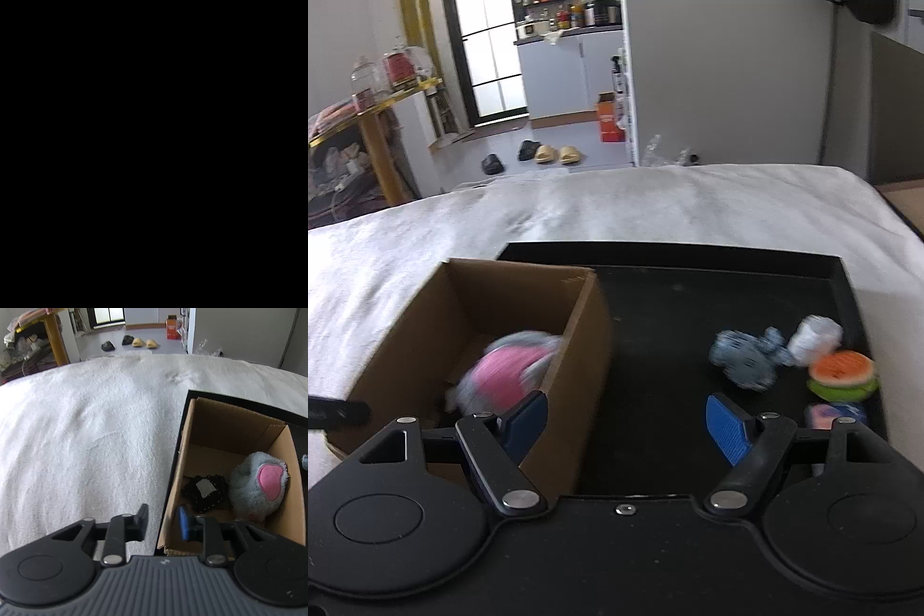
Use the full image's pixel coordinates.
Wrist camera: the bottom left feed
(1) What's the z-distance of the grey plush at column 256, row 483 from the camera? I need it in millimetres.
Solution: 171 millimetres
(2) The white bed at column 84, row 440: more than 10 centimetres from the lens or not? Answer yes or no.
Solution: yes
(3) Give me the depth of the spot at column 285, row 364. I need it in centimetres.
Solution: 111.2 centimetres
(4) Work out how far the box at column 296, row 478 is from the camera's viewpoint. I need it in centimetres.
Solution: 15.9 centimetres
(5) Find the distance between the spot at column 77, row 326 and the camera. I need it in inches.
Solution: 79.0 inches
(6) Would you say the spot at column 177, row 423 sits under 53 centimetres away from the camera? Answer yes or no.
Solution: yes
